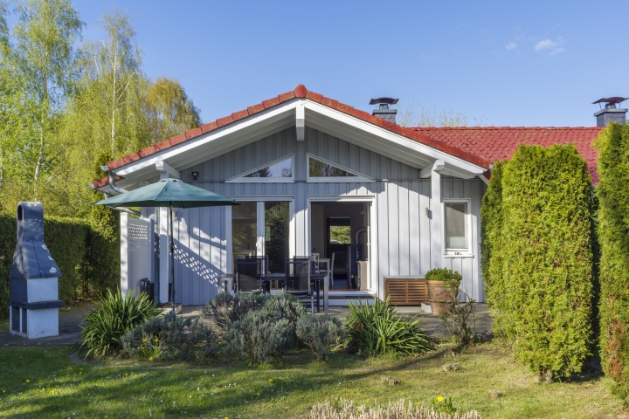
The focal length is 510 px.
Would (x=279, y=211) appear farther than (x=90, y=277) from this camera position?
No

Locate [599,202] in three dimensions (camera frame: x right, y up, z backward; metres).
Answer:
(2.45, 0.06, -4.41)

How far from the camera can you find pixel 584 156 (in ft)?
36.2

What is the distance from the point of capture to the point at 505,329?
5.50 metres

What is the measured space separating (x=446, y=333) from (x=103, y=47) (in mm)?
20554

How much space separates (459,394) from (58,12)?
22.6m

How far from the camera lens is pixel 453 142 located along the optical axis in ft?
38.8

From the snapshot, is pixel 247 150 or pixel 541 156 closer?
pixel 541 156

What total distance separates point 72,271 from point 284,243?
188 inches

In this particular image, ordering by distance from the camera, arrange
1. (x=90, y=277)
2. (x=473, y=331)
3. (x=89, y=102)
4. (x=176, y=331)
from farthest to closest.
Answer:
(x=89, y=102) > (x=90, y=277) > (x=473, y=331) > (x=176, y=331)

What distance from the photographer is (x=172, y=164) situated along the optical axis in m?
9.47

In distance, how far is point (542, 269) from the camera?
4.64 meters

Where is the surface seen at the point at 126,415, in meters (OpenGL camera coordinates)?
(-1.46, -1.59, -3.98)

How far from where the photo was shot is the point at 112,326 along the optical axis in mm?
5957

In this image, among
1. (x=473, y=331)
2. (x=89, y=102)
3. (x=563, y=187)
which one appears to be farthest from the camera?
(x=89, y=102)

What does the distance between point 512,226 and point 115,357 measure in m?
4.48

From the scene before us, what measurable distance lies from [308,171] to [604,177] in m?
6.51

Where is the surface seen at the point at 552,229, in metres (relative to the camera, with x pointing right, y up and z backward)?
(2.14, -0.18, -4.61)

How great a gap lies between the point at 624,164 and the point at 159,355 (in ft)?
15.9

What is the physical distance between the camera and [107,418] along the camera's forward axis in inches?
153

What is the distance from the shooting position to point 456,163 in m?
9.10

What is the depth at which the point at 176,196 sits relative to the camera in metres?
6.74

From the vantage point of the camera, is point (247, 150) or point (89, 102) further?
point (89, 102)
